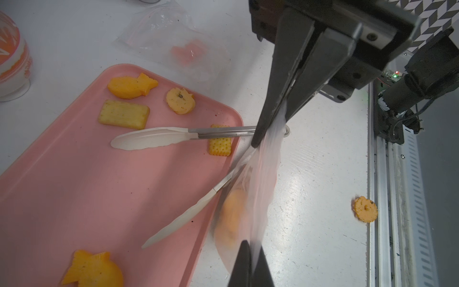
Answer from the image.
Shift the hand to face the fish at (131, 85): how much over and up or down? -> 168 millimetres left and 65 millimetres up.
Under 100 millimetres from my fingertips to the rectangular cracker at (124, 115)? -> No.
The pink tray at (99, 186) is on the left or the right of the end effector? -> Left.
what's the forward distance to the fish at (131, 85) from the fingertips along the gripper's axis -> ~196 millimetres.
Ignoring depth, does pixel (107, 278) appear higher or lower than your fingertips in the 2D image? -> Lower.
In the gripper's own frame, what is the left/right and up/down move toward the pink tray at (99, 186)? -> 178 millimetres left and 34 millimetres down.
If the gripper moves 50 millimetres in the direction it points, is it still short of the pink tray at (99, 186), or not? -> Yes.
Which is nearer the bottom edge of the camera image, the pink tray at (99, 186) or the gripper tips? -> The gripper tips.
